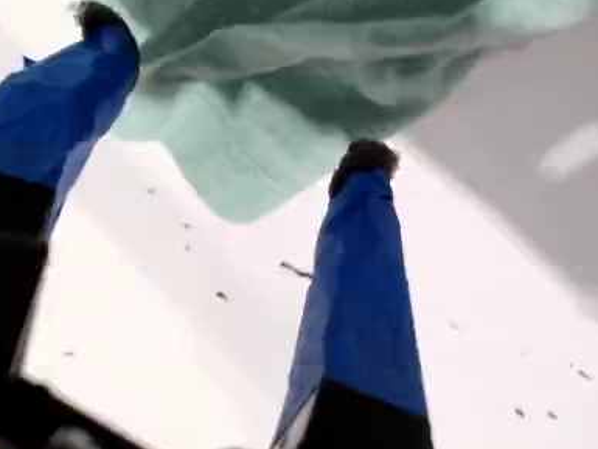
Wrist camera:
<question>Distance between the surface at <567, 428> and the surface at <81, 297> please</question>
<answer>approximately 16.6 cm</answer>
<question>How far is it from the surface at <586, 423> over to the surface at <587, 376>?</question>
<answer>approximately 2.2 cm</answer>
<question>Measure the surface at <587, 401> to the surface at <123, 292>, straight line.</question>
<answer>approximately 15.0 cm</answer>
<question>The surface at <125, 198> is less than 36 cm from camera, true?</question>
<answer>yes</answer>
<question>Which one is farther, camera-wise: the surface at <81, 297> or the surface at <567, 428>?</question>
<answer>the surface at <81, 297></answer>
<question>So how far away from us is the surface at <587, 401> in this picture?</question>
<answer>approximately 21.7 cm</answer>
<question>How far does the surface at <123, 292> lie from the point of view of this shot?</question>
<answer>approximately 25.9 cm</answer>
